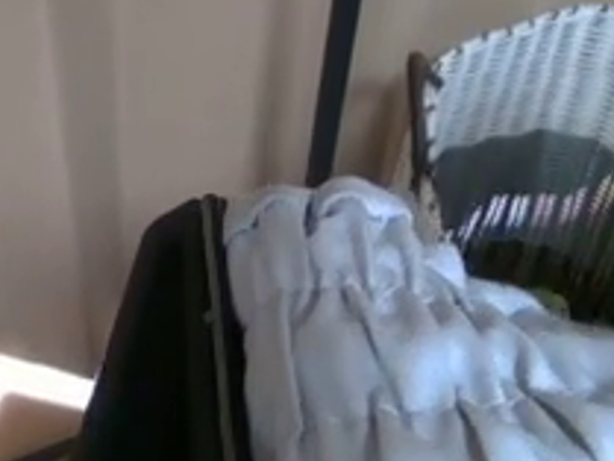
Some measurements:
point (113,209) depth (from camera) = 104.5 cm.
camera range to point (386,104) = 110.0 cm.
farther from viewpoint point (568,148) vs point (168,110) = Point (568,148).
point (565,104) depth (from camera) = 112.9 cm.
